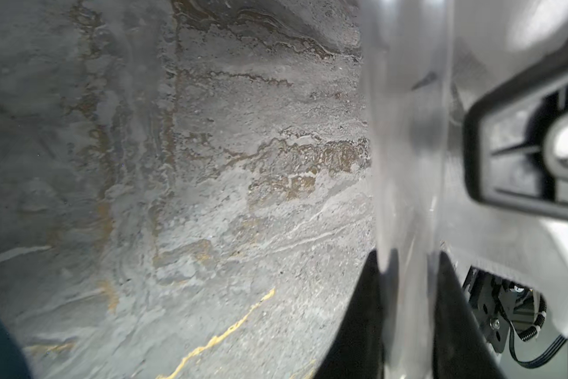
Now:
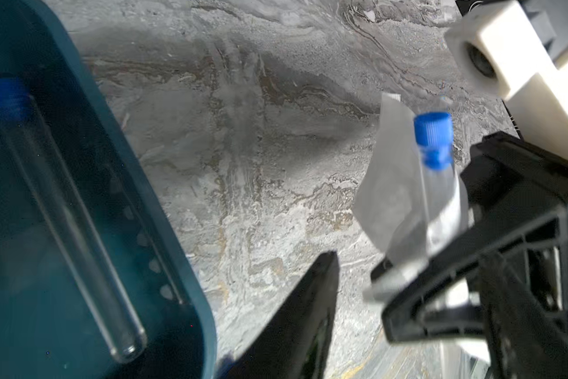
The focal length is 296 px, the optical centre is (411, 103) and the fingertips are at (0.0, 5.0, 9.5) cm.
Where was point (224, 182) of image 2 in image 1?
[107, 136]
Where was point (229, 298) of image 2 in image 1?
[120, 304]
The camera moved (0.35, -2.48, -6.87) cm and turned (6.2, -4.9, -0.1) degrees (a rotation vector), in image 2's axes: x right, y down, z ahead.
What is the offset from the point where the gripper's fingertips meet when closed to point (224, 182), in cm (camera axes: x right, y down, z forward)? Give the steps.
Match in image 1: (107, 136)
Lens distortion: small
Without the rotation = (107, 136) rotated by (-6.2, 4.9, 0.1) degrees = (150, 165)
Disparity in x = 150 − 224 = -74 px
Pixels from centre = 150 − 411 = -261 px
Depth = (focal length × move right − pixels from centre × move ahead) ÷ disparity = (296 × 0.35 − (-261) × (-6.87)) ÷ (-74) = (103.6 − 1793.07) ÷ (-74) = -1689.47 ÷ (-74) = 22.8 cm
Right of the camera ≈ -14.4 cm
Down from the camera ≈ 5.7 cm
From the fingertips = (right, down, depth) − fingertips = (-14.4, 5.7, 22.8) − (0.0, 5.0, 9.5) = (-14.4, 0.7, 13.3) cm
Would the fingertips close on that exact spot? no
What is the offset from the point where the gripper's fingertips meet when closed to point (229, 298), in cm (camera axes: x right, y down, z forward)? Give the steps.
Match in image 1: (120, 304)
Lens distortion: small
Without the rotation = (120, 304) rotated by (-6.2, 4.9, 0.1) degrees = (145, 335)
Disparity in x = 145 − 229 = -84 px
Pixels from centre = 145 − 411 = -266 px
Depth = (focal length × move right − pixels from centre × move ahead) ÷ disparity = (296 × 0.35 − (-266) × (-6.87)) ÷ (-84) = (103.6 − 1827.42) ÷ (-84) = -1723.82 ÷ (-84) = 20.5 cm
Right of the camera ≈ -12.5 cm
Down from the camera ≈ 12.6 cm
From the fingertips = (right, down, depth) − fingertips = (-12.5, 12.6, 20.5) − (0.0, 5.0, 9.5) = (-12.5, 7.6, 11.0) cm
Would the fingertips close on that exact spot? no
